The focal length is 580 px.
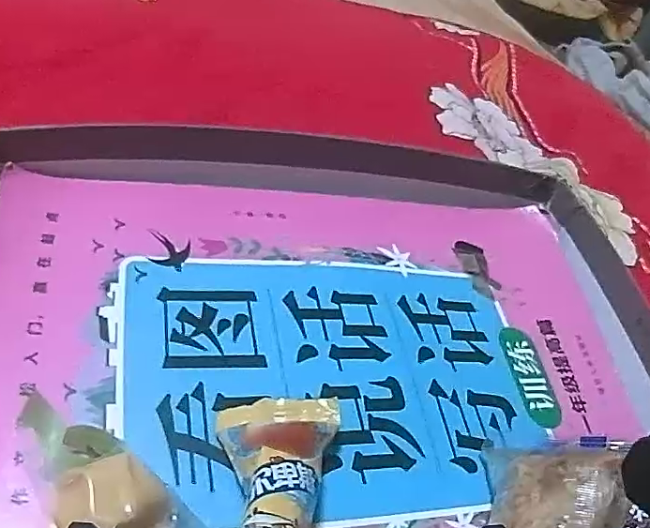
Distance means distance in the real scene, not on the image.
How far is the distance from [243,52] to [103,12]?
0.118 m

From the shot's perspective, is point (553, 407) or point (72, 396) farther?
point (553, 407)

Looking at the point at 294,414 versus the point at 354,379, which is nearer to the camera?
the point at 294,414

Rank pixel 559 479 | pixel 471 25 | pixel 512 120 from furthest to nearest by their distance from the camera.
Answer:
pixel 471 25 → pixel 512 120 → pixel 559 479

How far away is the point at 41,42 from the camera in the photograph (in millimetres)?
340

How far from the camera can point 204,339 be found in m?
0.206

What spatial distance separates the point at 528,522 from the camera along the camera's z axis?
15.4cm

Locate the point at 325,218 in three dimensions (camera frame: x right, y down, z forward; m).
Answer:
(0.001, -0.022, 0.273)

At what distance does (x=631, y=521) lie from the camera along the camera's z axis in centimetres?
16.9

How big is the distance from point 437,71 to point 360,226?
0.842 ft

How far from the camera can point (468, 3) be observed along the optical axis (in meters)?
0.746

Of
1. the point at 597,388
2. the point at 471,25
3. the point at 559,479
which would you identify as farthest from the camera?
the point at 471,25

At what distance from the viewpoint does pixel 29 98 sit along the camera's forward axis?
0.955 feet

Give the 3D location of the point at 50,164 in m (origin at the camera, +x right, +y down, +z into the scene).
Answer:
(-0.121, -0.049, 0.237)

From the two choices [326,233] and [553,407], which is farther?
[326,233]

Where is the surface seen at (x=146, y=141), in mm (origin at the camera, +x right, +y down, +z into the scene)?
(-78, -57, 249)

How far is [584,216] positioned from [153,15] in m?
0.337

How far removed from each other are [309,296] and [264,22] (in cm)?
30.5

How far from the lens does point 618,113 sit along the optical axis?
1.872 ft

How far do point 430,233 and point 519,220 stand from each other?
6.0 cm

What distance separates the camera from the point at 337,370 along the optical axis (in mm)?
210

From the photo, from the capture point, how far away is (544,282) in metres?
0.284

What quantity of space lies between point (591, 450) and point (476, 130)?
0.948ft
